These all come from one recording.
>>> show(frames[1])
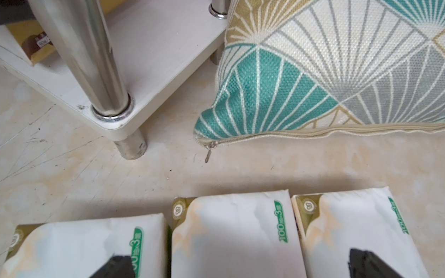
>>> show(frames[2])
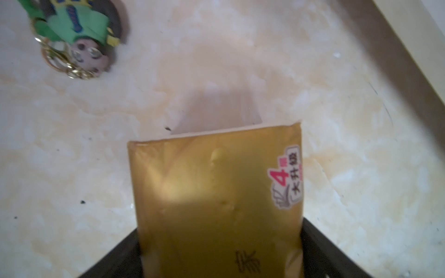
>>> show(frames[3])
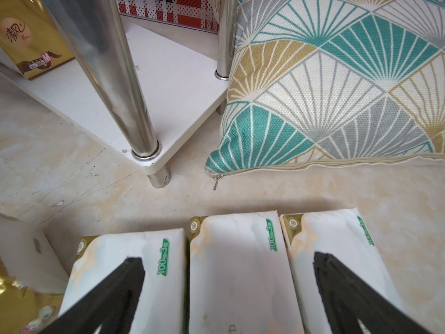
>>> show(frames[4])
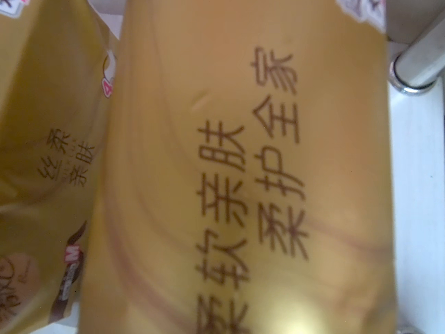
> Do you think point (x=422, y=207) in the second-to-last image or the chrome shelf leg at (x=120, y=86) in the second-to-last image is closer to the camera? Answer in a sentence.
It looks like the chrome shelf leg at (x=120, y=86) in the second-to-last image is nearer.
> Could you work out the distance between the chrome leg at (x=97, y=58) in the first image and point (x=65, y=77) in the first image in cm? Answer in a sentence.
The distance is about 7.5 cm.
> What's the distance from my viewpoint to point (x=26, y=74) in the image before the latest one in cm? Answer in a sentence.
The camera is 23.6 cm from point (x=26, y=74) in the image before the latest one.
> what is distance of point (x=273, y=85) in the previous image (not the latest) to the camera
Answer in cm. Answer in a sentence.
Point (x=273, y=85) in the previous image (not the latest) sits about 15.9 cm away.
